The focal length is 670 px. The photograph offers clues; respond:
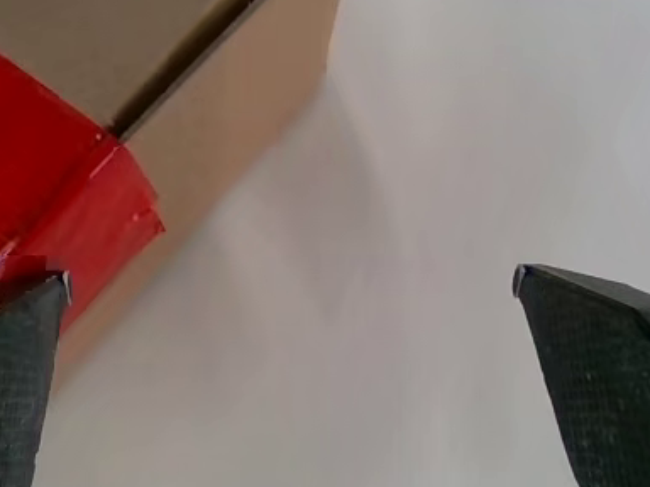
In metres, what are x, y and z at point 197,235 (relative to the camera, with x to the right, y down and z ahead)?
(-0.030, -0.002, 0.155)

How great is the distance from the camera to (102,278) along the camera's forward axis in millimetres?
120

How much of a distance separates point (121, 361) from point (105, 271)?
0.112 ft

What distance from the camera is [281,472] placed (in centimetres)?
14.2

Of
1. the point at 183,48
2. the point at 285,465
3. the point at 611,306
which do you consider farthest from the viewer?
the point at 285,465

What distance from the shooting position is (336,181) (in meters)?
0.159

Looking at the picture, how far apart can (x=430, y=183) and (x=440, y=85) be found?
2.6 cm

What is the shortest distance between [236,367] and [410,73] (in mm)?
83

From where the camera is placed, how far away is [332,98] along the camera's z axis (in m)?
0.165

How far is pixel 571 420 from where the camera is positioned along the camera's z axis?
9.0 centimetres

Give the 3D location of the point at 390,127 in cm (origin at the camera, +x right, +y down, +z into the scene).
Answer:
(1.5, -2.8, 16.3)

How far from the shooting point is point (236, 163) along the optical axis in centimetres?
15.0

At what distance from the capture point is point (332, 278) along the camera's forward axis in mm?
154

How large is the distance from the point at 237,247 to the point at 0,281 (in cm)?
6.8

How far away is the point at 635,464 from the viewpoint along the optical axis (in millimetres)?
76

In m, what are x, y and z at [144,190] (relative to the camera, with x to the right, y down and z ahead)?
(-0.031, -0.009, 0.114)

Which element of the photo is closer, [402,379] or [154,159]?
[154,159]

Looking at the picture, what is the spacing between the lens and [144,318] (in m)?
0.149

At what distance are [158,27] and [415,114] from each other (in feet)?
0.251

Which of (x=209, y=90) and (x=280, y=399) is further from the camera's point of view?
(x=280, y=399)

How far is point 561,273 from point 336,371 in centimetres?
6.4

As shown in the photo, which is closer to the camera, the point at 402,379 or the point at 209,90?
the point at 209,90

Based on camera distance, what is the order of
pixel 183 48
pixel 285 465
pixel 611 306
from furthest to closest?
pixel 285 465 > pixel 183 48 > pixel 611 306
